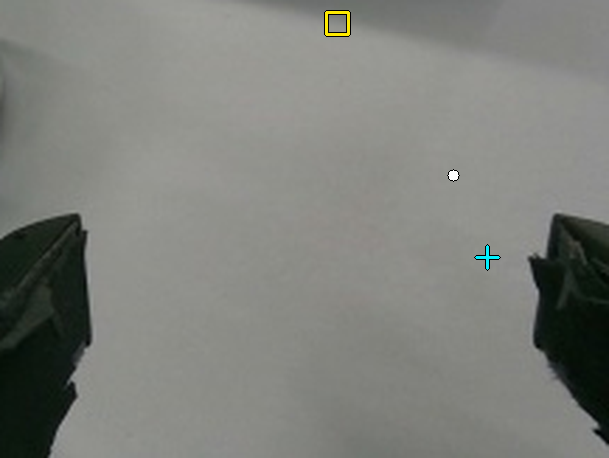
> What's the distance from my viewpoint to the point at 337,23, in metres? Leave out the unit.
0.230
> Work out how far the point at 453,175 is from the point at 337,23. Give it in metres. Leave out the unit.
0.080
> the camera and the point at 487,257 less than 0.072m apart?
No.
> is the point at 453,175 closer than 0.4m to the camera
Yes.
